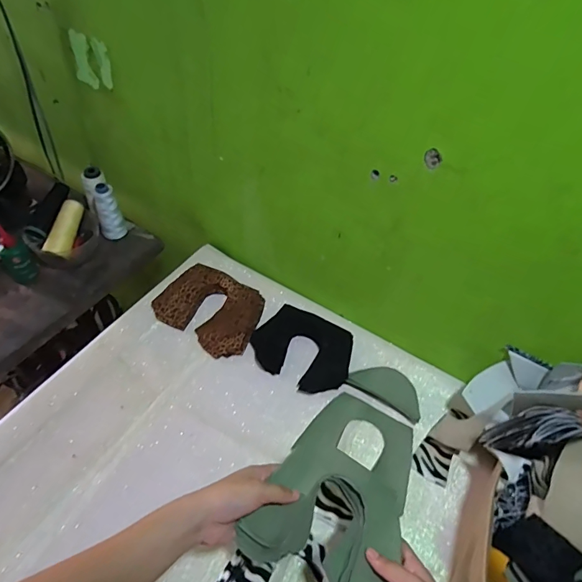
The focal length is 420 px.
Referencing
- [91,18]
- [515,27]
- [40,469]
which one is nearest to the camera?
[515,27]

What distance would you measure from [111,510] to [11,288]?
0.43m

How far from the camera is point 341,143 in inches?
21.39

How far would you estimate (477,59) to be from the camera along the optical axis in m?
0.40

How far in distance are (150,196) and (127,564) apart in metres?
0.68

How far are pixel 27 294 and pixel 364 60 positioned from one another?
2.130ft

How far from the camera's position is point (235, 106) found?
0.59 meters

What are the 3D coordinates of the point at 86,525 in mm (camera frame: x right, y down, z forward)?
(-252, 289, 521)

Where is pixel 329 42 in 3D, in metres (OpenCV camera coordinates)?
(0.043, -0.278, 0.472)

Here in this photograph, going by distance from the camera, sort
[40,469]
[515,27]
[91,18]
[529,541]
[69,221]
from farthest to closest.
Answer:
1. [69,221]
2. [91,18]
3. [40,469]
4. [529,541]
5. [515,27]

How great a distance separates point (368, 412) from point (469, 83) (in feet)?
1.49

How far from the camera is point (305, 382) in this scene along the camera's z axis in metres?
0.66

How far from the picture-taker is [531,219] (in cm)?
46.8

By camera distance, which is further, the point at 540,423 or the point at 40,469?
the point at 40,469

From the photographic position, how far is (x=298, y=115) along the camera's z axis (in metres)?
0.55

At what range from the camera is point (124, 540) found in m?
0.36

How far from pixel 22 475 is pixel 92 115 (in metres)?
0.62

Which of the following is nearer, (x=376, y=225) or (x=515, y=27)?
(x=515, y=27)

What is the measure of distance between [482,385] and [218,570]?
0.42 metres

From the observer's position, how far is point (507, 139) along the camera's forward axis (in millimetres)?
436

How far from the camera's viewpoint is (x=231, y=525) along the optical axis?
425 mm

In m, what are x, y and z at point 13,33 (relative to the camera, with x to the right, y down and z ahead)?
(-0.463, -0.430, 0.704)

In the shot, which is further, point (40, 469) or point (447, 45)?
point (40, 469)
